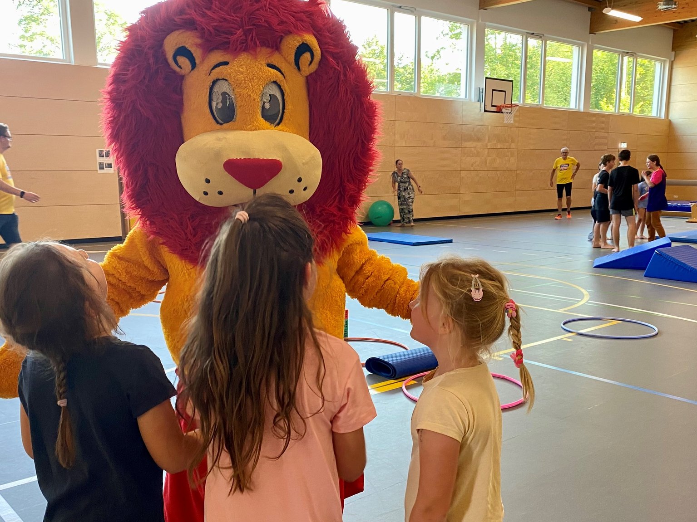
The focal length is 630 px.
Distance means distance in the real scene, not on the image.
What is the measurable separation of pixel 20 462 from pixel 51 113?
8.70 meters

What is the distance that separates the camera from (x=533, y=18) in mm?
16758

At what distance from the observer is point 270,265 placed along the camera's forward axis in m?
1.26

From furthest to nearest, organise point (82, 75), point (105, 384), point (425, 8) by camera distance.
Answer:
1. point (425, 8)
2. point (82, 75)
3. point (105, 384)

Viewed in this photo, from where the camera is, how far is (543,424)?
131 inches

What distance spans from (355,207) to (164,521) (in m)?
1.12

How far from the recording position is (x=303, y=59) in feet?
6.53

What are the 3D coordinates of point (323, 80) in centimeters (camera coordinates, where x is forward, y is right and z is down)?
(202, -8, -57)

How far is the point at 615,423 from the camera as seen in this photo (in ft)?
10.9

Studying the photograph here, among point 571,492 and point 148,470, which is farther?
point 571,492

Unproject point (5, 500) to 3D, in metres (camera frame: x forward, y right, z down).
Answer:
(2.56, -1.36, 0.95)

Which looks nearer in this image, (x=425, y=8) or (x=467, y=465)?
(x=467, y=465)

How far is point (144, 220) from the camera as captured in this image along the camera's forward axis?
204 centimetres

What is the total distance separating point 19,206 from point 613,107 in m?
17.0

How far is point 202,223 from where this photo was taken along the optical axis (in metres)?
1.99

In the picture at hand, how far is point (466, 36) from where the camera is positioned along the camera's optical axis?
15.6 metres

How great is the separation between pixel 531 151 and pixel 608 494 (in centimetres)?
1618

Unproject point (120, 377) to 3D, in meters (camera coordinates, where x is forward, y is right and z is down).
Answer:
(1.37, -0.49, 0.25)

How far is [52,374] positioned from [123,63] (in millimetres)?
1020

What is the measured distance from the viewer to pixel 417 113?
14897mm

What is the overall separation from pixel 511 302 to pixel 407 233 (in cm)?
1090

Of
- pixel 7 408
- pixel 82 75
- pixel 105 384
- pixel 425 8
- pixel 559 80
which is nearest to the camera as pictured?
pixel 105 384
